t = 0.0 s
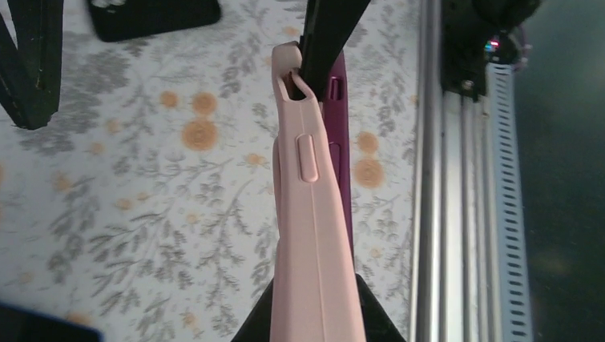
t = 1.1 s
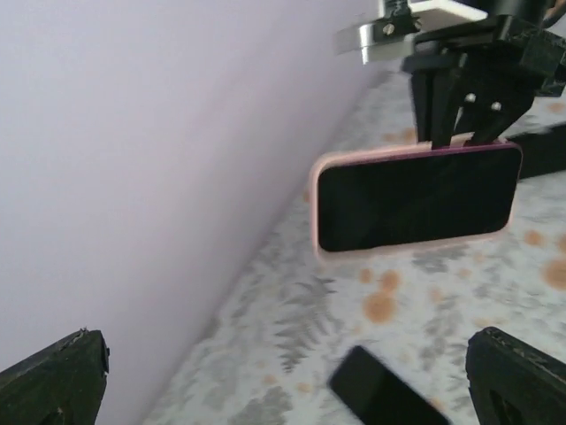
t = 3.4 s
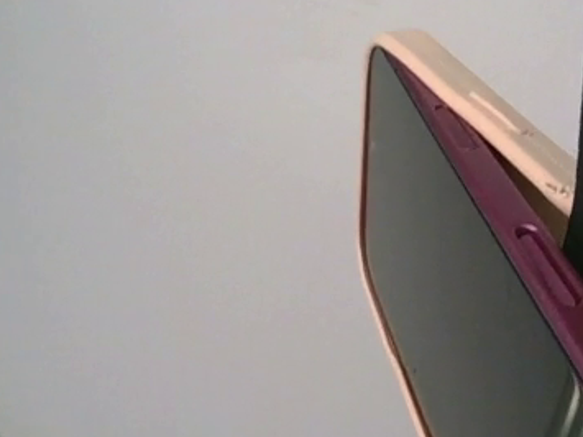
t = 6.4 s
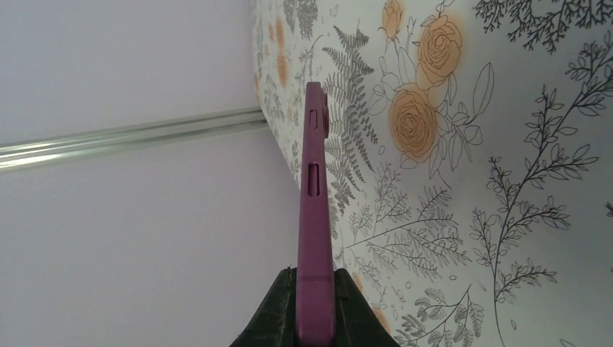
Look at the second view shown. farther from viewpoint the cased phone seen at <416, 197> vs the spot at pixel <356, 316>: the spot at pixel <356, 316>
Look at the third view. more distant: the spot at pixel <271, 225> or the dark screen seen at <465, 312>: the spot at pixel <271, 225>
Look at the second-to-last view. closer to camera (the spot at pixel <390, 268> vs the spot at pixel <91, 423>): the spot at pixel <390, 268>
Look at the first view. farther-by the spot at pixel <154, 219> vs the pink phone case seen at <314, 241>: 29.2cm
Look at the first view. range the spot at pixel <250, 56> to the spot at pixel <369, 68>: 16.2cm
